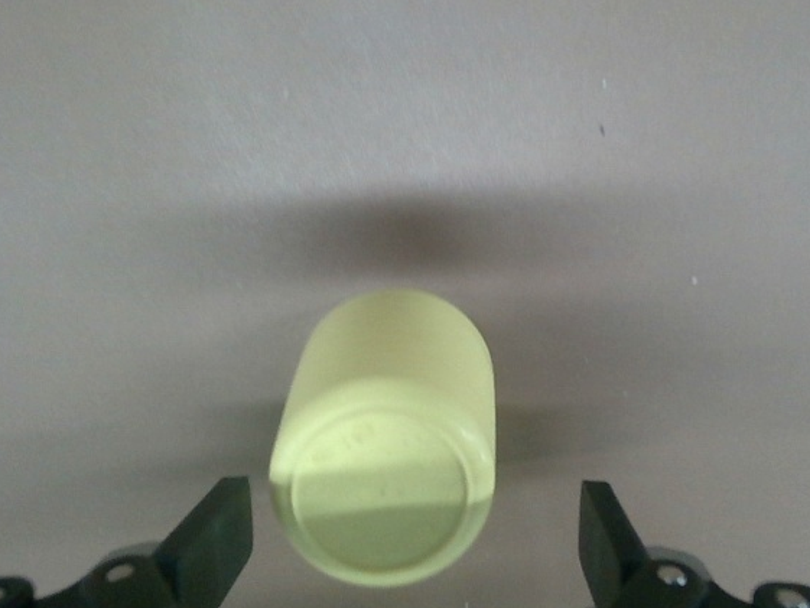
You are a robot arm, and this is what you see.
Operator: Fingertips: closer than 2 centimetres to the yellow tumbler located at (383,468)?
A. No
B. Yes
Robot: A
